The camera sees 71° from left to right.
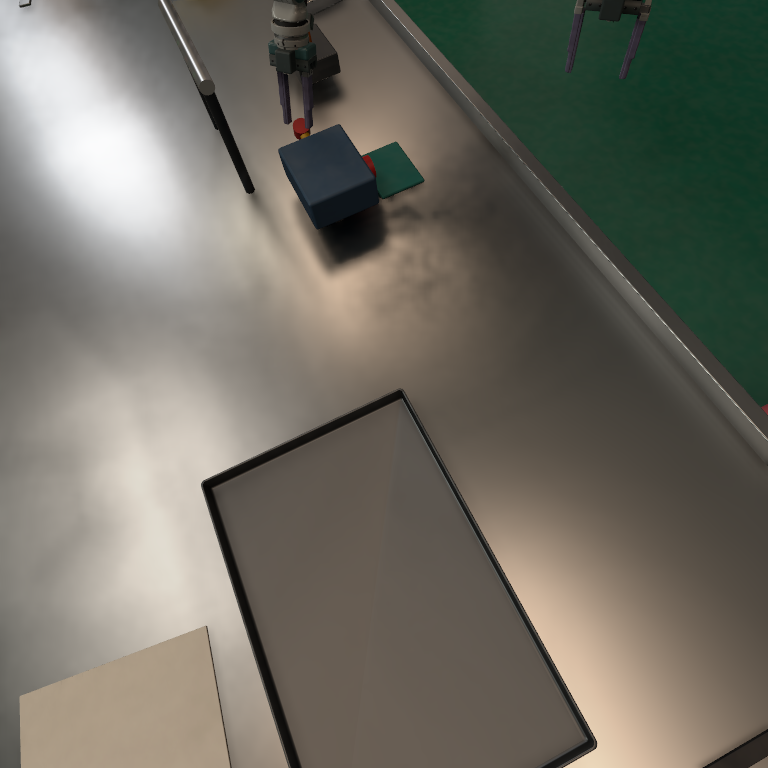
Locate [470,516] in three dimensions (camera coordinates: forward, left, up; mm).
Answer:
(787, -127, -195)

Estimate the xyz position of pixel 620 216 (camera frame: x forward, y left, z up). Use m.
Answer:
(2.105, -0.930, 0.658)

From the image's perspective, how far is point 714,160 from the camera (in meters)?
2.18

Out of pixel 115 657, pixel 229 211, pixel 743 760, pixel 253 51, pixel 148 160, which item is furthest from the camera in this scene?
pixel 253 51

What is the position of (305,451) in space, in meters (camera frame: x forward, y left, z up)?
(0.891, 0.131, -0.112)

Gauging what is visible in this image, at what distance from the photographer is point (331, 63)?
4.123 feet

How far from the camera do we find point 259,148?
1236 millimetres

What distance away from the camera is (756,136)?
2215 mm

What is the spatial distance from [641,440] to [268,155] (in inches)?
38.66

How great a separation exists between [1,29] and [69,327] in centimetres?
117.9

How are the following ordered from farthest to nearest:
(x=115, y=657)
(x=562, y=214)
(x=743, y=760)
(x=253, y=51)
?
(x=253, y=51), (x=562, y=214), (x=115, y=657), (x=743, y=760)

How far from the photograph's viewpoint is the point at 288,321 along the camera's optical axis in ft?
3.33

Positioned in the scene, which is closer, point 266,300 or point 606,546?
point 606,546

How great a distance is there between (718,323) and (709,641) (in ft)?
4.80

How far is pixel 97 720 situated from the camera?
745mm

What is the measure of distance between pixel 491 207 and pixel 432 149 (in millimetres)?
213

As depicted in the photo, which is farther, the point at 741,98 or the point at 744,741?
the point at 741,98

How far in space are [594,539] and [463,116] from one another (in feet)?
3.10

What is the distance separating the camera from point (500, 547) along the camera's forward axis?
0.80 meters

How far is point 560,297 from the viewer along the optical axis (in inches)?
38.43

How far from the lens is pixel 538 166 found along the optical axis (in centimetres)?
106.9

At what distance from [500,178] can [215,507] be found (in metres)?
0.85

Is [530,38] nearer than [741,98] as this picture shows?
No
